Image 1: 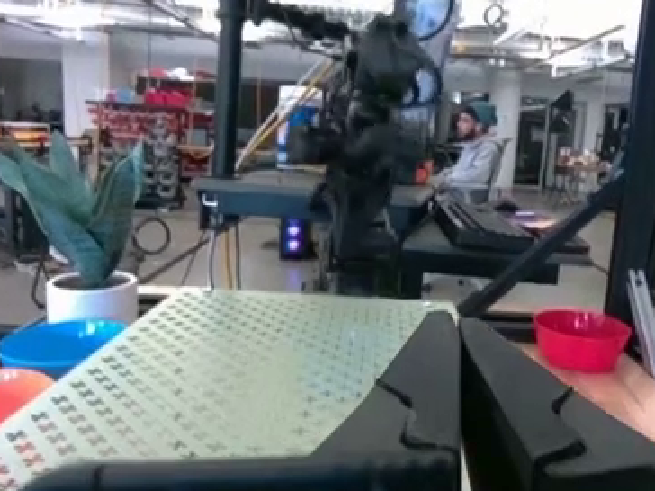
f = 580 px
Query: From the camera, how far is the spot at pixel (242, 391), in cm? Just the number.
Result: 25.4
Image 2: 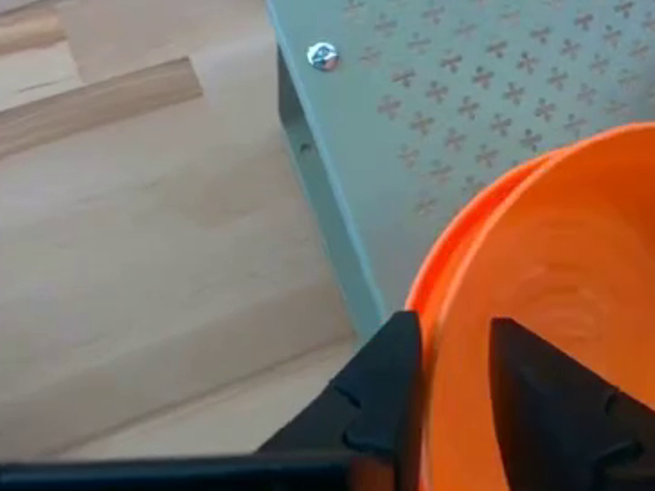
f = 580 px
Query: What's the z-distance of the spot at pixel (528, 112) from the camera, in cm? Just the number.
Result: 17.9
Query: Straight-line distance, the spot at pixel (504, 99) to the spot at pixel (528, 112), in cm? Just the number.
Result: 0.9
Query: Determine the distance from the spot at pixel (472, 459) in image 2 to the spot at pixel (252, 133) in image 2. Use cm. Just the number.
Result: 22.6
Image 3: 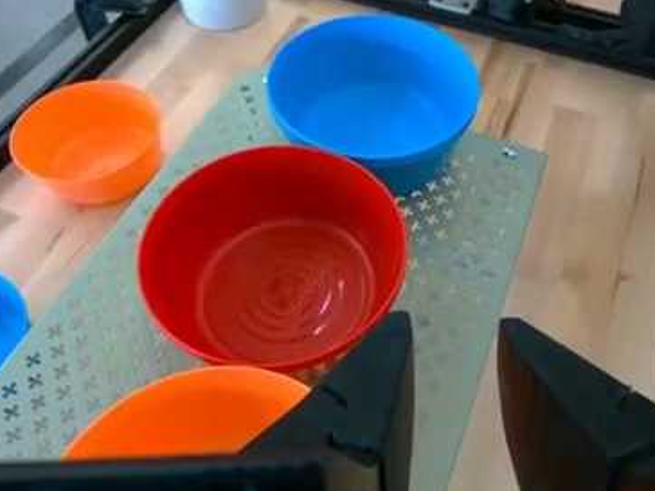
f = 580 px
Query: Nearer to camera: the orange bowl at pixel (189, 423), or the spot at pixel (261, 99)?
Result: orange bowl at pixel (189, 423)
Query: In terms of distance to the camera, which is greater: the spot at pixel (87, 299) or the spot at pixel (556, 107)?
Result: spot at pixel (556, 107)
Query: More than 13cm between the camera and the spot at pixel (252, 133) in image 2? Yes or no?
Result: yes
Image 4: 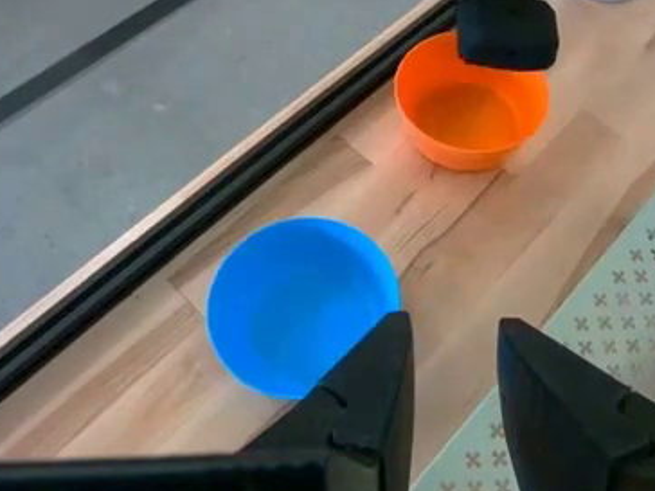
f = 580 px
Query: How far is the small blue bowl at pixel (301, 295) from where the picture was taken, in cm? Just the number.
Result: 41.7
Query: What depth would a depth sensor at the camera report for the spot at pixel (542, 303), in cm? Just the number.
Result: 40.3
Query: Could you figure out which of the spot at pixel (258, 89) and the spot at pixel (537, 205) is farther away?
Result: spot at pixel (258, 89)
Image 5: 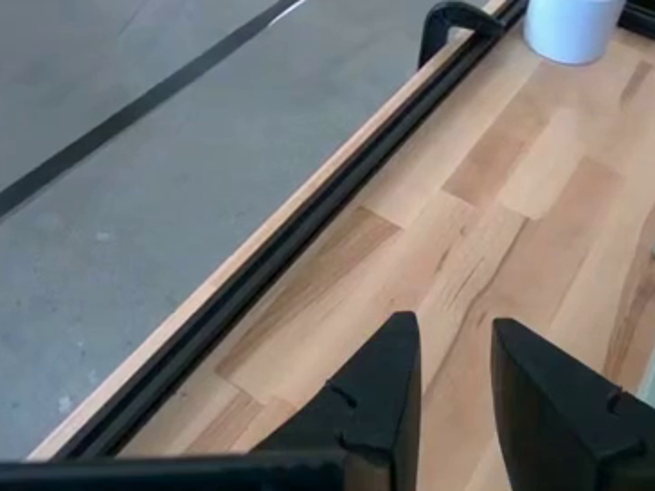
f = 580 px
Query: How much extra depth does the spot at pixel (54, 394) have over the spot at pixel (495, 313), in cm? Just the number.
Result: 90.4
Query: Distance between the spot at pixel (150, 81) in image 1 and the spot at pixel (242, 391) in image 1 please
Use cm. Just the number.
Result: 434.4
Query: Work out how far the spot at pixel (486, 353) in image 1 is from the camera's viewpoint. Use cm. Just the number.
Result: 8.6
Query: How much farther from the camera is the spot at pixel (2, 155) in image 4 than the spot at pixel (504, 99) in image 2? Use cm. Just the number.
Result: 140.5
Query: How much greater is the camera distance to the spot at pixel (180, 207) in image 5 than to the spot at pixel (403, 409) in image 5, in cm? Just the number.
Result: 155.7
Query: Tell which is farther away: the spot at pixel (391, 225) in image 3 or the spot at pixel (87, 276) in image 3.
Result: spot at pixel (87, 276) in image 3
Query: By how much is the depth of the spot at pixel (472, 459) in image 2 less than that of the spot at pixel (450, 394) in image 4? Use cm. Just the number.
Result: 25.8
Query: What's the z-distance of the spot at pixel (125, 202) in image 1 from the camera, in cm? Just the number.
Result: 65.4
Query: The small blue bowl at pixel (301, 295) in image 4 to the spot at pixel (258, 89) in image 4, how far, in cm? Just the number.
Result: 129.8
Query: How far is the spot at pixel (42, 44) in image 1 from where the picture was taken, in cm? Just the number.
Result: 456.3
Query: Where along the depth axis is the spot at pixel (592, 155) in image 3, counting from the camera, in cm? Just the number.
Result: 53.1
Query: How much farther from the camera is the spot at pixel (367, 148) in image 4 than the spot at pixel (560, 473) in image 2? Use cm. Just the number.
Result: 40.6
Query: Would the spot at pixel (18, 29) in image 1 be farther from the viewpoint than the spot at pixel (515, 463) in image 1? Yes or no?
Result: yes
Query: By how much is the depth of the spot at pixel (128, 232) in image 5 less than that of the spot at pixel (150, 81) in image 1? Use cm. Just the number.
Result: 267.5
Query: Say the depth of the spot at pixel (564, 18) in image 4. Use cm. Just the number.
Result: 51.9
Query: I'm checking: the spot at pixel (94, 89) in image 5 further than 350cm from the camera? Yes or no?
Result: no
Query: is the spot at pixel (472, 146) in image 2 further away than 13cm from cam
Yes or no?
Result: yes
